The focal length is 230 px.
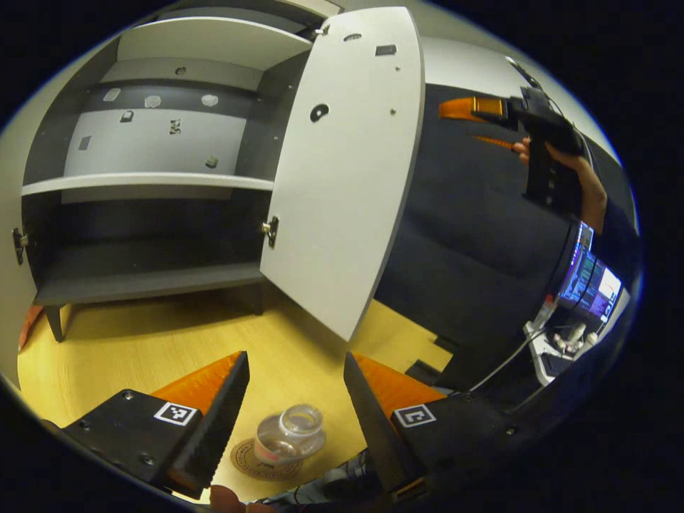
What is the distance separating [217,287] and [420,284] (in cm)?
93.3

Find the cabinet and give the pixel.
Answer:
(151, 178)

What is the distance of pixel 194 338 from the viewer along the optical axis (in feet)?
1.057

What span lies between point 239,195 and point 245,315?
0.324 m

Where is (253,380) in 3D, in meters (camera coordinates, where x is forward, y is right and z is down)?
(0.288, -0.129, 0.221)

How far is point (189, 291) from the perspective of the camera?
0.988 ft

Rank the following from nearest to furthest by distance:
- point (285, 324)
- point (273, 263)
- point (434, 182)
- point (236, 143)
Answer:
point (273, 263) < point (285, 324) < point (236, 143) < point (434, 182)

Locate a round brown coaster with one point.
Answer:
[248,462]

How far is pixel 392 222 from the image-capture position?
23.8cm

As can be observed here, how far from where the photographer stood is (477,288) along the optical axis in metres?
0.889

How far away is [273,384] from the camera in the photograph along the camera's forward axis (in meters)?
0.293

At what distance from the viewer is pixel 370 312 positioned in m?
0.598

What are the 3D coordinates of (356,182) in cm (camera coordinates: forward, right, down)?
(26.3, 2.0, -10.2)

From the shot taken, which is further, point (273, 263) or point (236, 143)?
point (236, 143)

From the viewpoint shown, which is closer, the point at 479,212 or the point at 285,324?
the point at 285,324

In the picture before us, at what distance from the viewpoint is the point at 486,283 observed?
0.865 meters

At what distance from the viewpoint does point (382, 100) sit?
0.725 feet

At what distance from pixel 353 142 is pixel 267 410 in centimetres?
42.8

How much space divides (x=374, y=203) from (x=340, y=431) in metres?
0.350
